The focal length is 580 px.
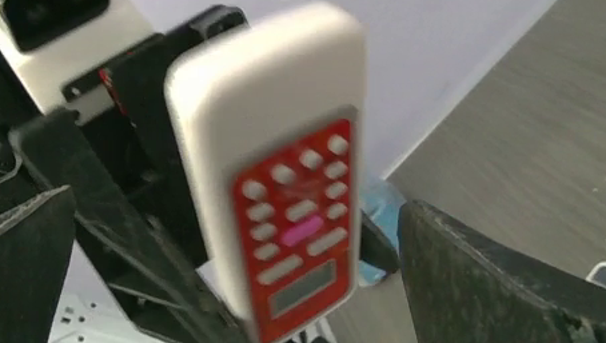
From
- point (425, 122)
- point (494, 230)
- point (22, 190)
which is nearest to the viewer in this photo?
point (22, 190)

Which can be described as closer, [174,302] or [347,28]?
[347,28]

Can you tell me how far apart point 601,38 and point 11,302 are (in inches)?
27.60

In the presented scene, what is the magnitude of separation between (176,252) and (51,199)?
0.075 metres

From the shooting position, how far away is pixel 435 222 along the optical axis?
127mm

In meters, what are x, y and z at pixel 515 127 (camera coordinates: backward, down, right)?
(-0.688, -0.052, 0.242)

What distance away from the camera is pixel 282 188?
0.164 m

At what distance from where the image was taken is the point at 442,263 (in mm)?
121

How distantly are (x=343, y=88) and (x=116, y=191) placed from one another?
0.098 meters

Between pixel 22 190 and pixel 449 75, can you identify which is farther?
pixel 449 75

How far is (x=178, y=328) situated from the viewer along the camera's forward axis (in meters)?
0.229

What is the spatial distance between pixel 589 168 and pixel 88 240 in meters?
0.516

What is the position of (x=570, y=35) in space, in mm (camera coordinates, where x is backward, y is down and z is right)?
(-701, -161, 312)

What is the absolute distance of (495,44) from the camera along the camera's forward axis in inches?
31.68

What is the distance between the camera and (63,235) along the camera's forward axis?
139mm

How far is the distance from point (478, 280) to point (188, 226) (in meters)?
0.171

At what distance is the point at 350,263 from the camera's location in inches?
7.97

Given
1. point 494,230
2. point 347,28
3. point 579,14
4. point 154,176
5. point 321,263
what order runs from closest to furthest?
1. point 347,28
2. point 321,263
3. point 154,176
4. point 494,230
5. point 579,14

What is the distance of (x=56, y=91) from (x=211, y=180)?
11.1 cm

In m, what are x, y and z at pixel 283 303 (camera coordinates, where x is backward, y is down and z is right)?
(-0.196, 0.044, -0.007)

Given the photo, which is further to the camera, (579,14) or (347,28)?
(579,14)

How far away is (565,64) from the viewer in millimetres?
684

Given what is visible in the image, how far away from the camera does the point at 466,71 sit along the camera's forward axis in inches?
33.46
